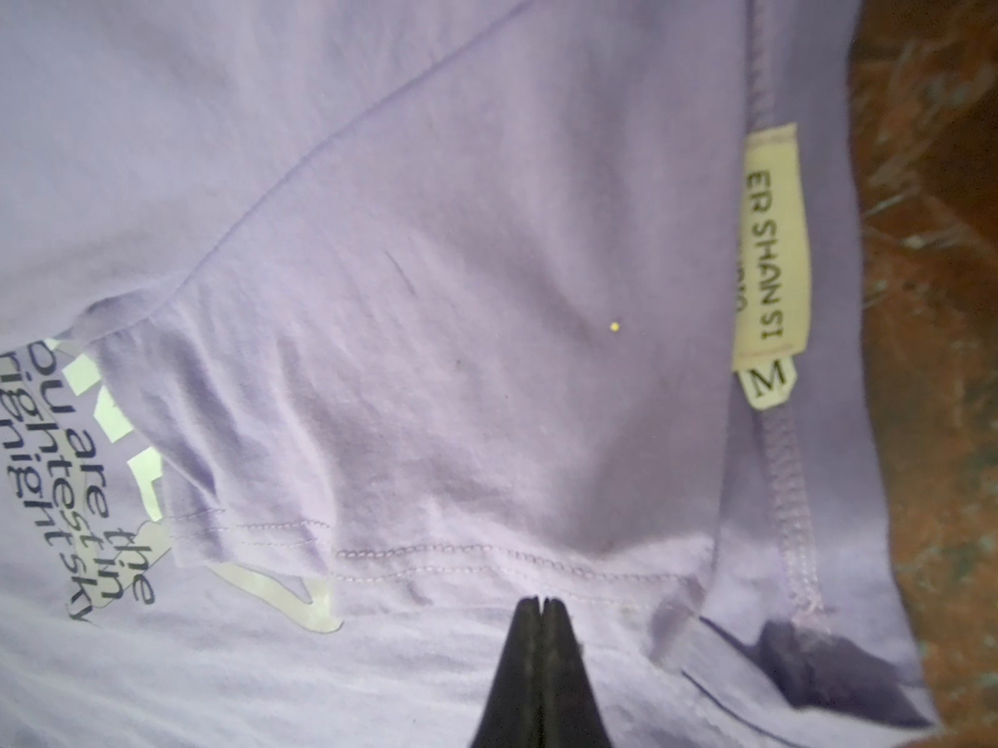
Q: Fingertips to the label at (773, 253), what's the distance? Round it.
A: Approx. 3 inches.
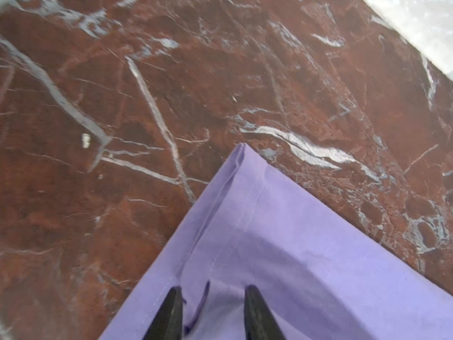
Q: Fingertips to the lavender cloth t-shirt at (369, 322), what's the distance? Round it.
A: Approx. 5 inches.
